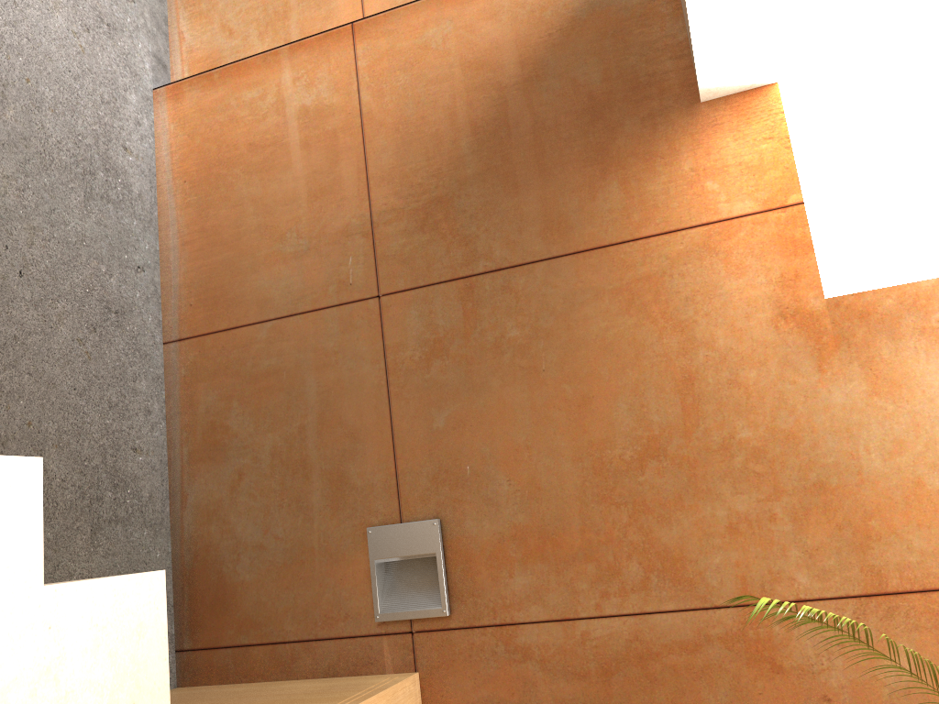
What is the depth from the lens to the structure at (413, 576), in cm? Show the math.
Opposite edges: (404, 522), (414, 619)
Real span across the view ≈ 27.5 cm
Span in the image = √((414 − 404)² + (619 − 522)²) = 98 px
Focal length ≈ 810 px
Depth = focal length × real span / span in the image = 810 × 27.5 / 98 = 227.3 cm
